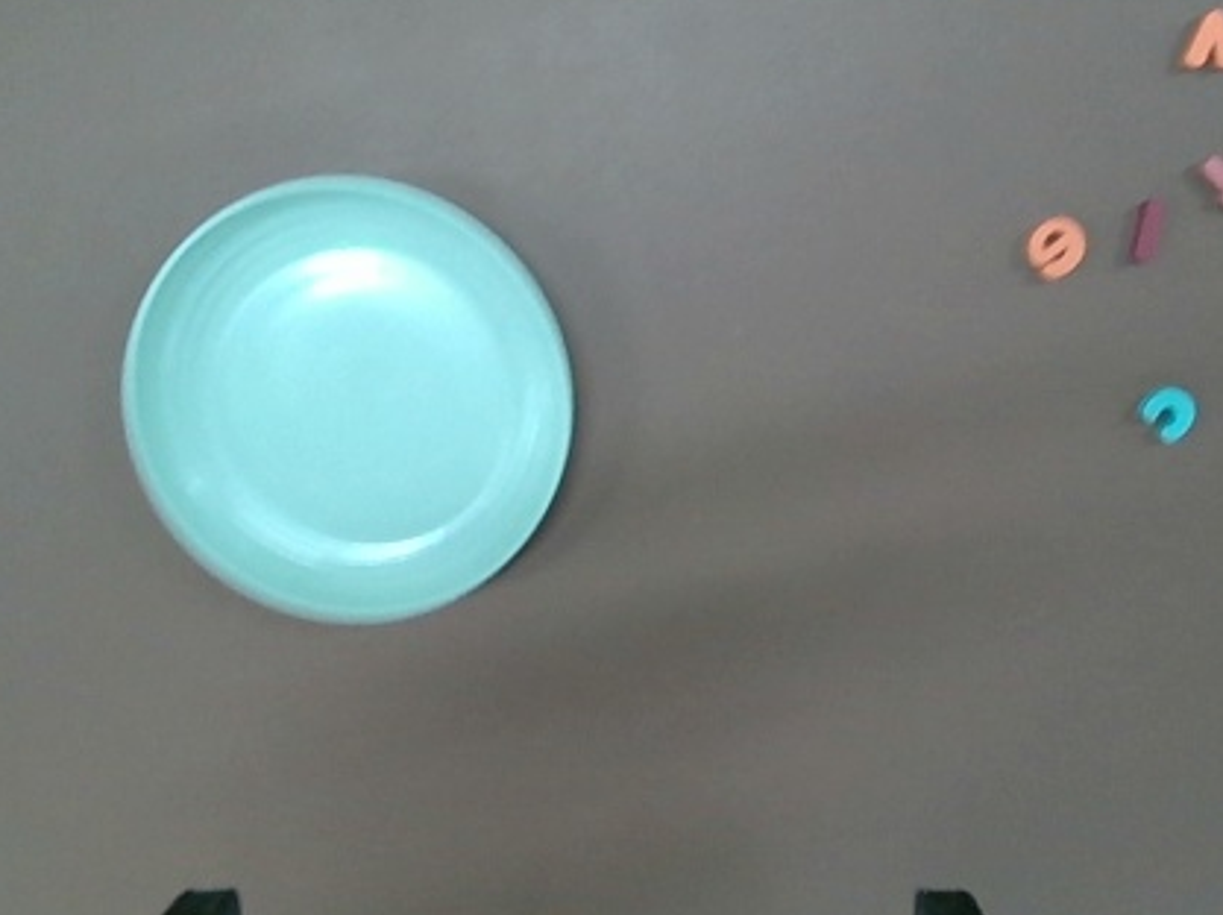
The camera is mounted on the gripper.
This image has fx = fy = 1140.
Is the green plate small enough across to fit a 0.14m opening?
No.
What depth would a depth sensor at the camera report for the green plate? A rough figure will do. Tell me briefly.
Close to 0.52m.
